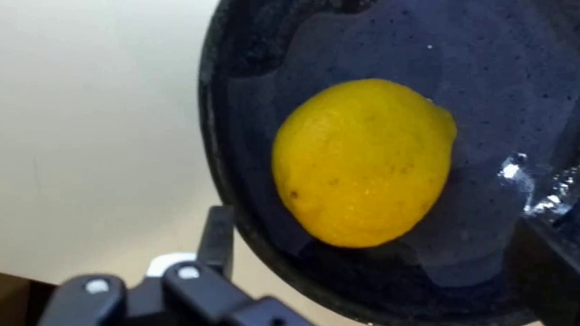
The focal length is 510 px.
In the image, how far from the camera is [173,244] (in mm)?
264

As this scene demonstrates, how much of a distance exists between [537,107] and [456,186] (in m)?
0.050

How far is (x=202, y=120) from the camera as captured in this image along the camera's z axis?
19.6 cm

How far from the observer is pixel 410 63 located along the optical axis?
9.35 inches

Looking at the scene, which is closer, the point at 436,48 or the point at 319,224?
the point at 319,224

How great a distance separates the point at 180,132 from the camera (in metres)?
0.255

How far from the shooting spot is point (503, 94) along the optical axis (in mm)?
234

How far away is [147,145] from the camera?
257 millimetres

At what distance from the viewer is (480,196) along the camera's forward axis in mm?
237

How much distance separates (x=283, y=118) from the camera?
236mm

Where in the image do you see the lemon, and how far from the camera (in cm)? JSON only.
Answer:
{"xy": [364, 163], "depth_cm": 18.5}

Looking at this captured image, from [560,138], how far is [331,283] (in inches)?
4.80

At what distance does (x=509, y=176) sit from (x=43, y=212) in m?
0.231

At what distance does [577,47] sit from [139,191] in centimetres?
21.5

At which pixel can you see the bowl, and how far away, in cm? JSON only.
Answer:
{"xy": [535, 56], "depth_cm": 23.1}

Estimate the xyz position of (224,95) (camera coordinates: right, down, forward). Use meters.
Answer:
(-0.027, -0.027, 0.208)

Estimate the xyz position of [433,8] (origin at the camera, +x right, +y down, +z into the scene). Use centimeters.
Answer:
(6.5, -7.0, 23.3)

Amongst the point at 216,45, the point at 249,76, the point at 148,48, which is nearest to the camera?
the point at 216,45
